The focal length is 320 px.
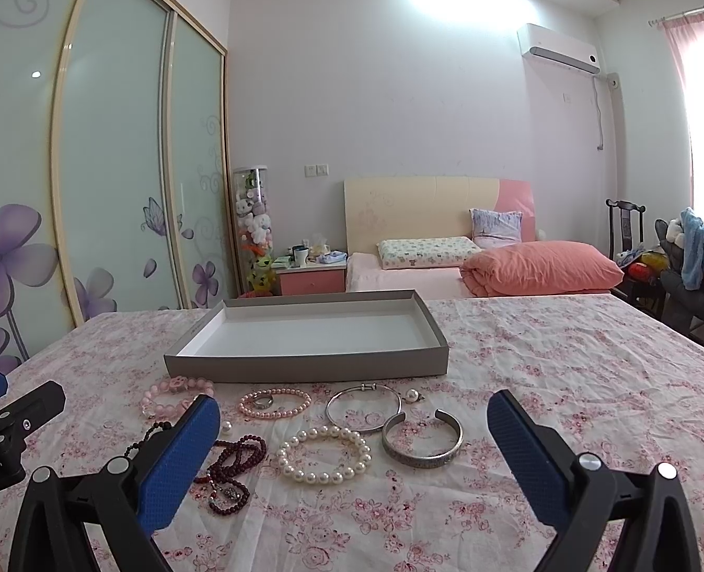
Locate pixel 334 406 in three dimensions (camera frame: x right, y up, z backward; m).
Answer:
(-0.016, -0.113, -0.288)

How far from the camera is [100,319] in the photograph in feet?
1.854

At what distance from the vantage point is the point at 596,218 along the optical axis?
2.279 m

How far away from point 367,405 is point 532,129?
271.9 cm

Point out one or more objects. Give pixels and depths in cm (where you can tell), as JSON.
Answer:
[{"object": "dark red bead strand", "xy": [238, 460]}, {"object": "white pearl bracelet", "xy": [325, 456]}, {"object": "small pink pearl bracelet", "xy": [275, 404]}, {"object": "pearl earring", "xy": [413, 396], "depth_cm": 28.6}, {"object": "grey tray", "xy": [303, 369], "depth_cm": 32.1}, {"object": "bed", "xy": [460, 272], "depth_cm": 164.7}]

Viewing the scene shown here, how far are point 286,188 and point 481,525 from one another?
2.374 m

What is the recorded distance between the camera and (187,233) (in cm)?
166.9

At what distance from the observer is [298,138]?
2.183m

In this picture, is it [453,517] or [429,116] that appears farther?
[429,116]

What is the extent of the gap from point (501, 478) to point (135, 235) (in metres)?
1.545

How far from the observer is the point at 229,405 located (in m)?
0.293

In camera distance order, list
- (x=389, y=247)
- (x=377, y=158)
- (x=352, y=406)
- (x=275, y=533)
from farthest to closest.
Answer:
(x=377, y=158), (x=389, y=247), (x=352, y=406), (x=275, y=533)

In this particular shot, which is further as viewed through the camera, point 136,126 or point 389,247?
point 389,247

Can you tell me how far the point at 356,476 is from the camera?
8.01 inches

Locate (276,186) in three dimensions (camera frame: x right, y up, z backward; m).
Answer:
(-0.561, 0.741, -2.277)

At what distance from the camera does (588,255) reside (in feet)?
3.762

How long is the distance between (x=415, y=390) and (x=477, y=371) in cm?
7.9

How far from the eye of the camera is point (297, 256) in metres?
2.161
